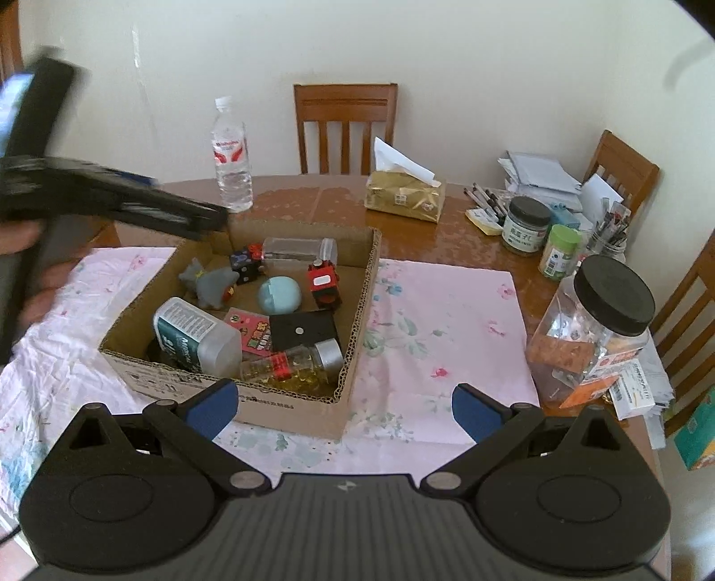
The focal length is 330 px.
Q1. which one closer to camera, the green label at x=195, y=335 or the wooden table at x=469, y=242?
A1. The green label.

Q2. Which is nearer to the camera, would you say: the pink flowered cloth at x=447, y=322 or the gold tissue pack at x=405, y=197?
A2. The pink flowered cloth.

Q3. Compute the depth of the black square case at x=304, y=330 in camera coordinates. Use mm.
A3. 337 mm.

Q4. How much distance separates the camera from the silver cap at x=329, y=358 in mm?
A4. 289 mm.

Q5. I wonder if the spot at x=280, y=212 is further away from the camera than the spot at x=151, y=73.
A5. Nope.

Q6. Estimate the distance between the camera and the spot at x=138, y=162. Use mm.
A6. 1306 mm.

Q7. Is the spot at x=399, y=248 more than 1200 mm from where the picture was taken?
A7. Nope.

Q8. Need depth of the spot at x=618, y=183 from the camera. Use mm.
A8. 894 mm.

